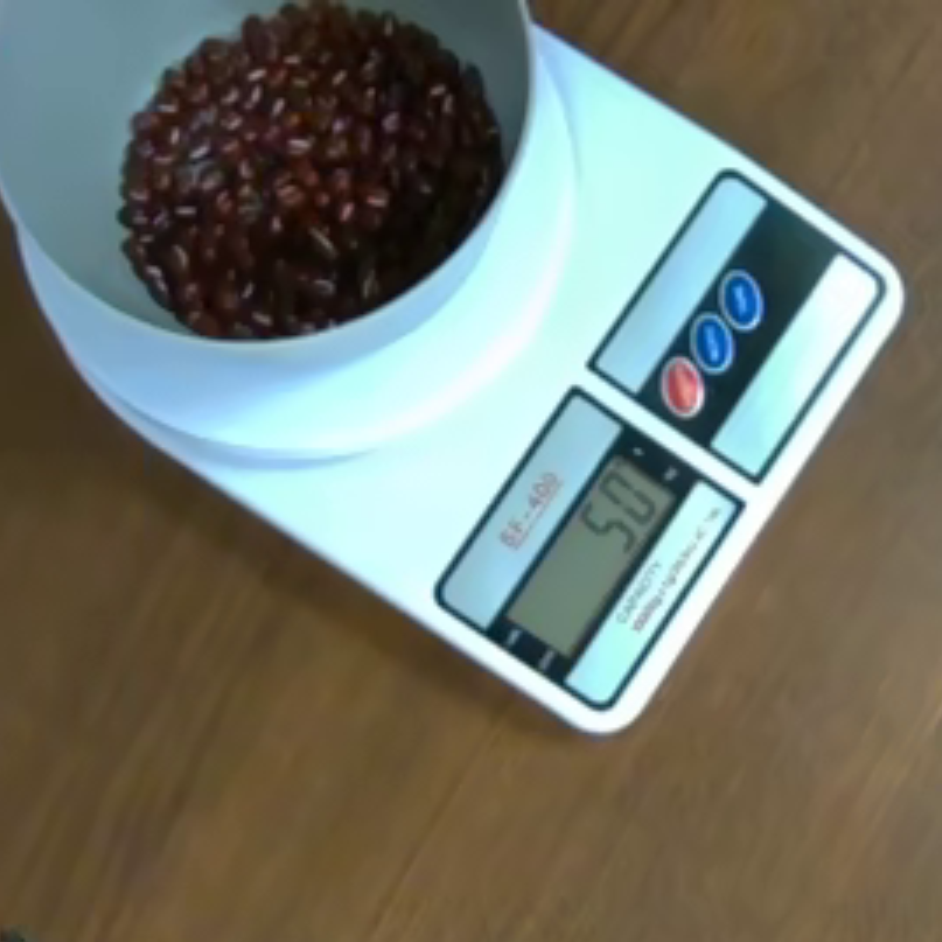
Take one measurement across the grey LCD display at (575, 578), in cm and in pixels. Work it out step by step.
Actual span: about 5.1 cm
Edge pixels: (538, 635), (645, 475)
Span in pixels = sqrt((645 - 538)^2 + (635 - 475)^2) = 192 px
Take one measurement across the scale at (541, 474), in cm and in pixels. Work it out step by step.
Actual span: about 15.2 cm
Edge pixels: (294, 536), (606, 71)
Span in pixels = sqrt((606 - 294)^2 + (536 - 71)^2) = 560 px
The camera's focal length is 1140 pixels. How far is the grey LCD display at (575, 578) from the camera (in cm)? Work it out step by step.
Depth = focal length * actual span / span in pixels = 1140 * 5.1 / 192 = 30.3 cm
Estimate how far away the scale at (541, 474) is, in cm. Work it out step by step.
Depth = focal length * actual span / span in pixels = 1140 * 15.2 / 560 = 30.9 cm
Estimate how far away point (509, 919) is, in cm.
30.8
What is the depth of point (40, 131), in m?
0.262
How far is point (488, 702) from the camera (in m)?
0.314
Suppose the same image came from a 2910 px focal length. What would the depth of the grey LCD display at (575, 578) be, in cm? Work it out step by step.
Depth = focal length * actual span / span in pixels = 2910 * 5.1 / 192 = 77.3 cm
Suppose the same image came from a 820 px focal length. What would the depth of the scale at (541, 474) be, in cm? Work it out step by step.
Depth = focal length * actual span / span in pixels = 820 * 15.2 / 560 = 22.3 cm
